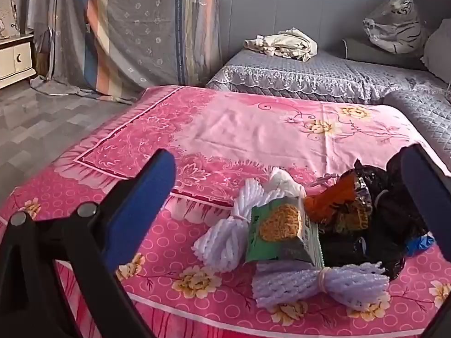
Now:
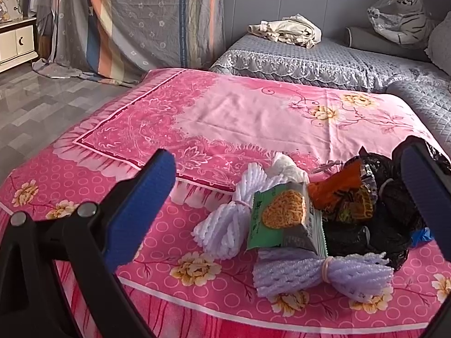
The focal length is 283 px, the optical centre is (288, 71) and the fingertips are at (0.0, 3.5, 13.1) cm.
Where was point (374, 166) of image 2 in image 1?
[368, 178]
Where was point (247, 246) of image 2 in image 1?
[246, 258]
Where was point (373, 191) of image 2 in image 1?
[368, 202]
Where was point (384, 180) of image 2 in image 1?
[379, 192]
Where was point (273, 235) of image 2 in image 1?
[270, 247]
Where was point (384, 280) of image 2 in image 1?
[380, 288]
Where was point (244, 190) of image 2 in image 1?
[242, 205]
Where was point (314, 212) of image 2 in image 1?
[310, 225]
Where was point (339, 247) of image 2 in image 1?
[336, 258]
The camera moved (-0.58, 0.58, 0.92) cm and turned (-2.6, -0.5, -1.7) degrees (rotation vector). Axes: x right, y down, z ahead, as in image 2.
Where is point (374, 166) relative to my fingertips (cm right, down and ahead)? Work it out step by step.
In image 1: (368, 178)
Lens distortion: too large to triangulate
Depth by eye ≈ 32.5 cm
Right of the camera ≈ 10.6 cm
Down from the camera ≈ 11.8 cm
Offset = (right, down, depth) - fingertips = (10.6, 11.8, 32.5) - (0.0, 3.5, 13.1) = (10.6, 8.3, 19.4) cm
Would the fingertips close on that exact spot? no
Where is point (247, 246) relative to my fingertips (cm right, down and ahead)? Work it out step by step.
In image 1: (246, 258)
Lens distortion: too large to triangulate
Depth by eye ≈ 22.5 cm
Right of the camera ≈ -3.8 cm
Down from the camera ≈ 16.3 cm
Offset = (right, down, depth) - fingertips = (-3.8, 16.3, 22.5) - (0.0, 3.5, 13.1) = (-3.8, 12.8, 9.4) cm
Would the fingertips close on that exact spot? no
